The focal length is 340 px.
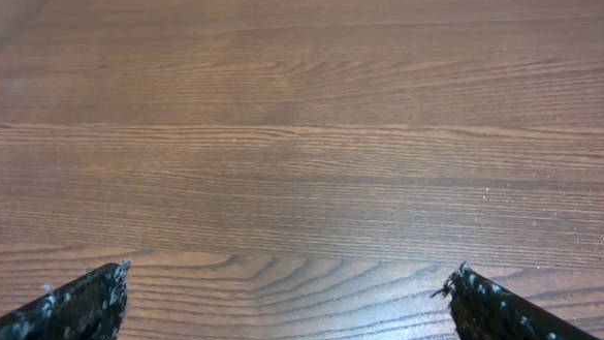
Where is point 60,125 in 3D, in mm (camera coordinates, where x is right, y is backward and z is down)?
(-315, -424, -58)

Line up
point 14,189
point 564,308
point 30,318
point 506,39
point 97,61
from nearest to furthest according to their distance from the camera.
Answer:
point 30,318
point 564,308
point 14,189
point 506,39
point 97,61

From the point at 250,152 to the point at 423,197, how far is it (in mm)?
190

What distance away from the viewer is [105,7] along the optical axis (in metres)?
0.60

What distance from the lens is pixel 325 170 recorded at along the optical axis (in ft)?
1.18

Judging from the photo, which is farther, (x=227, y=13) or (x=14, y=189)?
(x=227, y=13)

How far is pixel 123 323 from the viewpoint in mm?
279

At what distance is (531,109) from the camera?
0.39 meters

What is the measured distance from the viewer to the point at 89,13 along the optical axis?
59.2cm

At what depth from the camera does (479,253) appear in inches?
11.74

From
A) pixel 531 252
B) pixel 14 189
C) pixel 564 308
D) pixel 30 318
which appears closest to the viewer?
pixel 30 318

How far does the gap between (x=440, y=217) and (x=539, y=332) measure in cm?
26.9

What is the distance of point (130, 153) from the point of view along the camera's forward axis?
15.34 inches

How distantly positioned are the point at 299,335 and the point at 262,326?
31mm

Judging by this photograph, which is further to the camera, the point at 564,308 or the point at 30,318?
the point at 564,308

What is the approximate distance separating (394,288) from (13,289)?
0.34 meters

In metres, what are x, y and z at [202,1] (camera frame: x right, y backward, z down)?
(-0.178, -0.589, -0.301)

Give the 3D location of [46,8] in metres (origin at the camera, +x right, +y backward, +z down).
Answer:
(-0.486, -0.616, -0.307)

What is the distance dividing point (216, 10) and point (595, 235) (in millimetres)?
587

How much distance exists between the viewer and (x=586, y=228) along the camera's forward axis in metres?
0.30

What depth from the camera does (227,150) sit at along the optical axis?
38.3cm

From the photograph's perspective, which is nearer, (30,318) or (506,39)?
(30,318)

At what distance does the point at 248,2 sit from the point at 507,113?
44.1 centimetres
